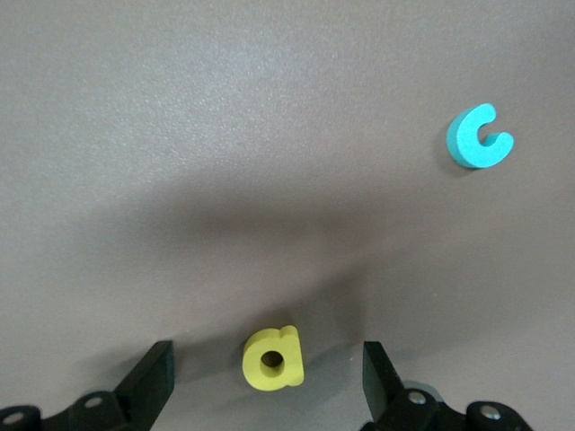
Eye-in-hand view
What is the true 3D distance from the point at x=46, y=410 to the point at x=561, y=356 (m)? Just the number.
=> 0.232
How far does the camera sit from the point at x=46, y=410 (m)? Just the number.
=> 0.141
Estimate the depth separation of the point at x=561, y=356 relative to the point at x=334, y=144. Use m. Just the number.
=> 0.028
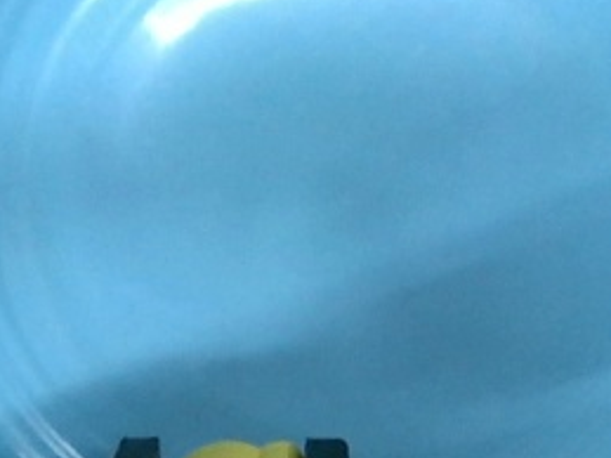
What is the true 3D distance from the point at x=550, y=237 to the point at x=255, y=253 (m)? Just the number.
=> 0.063
How far does the camera sit from the point at x=138, y=305 (m)? Just the number.
=> 0.199
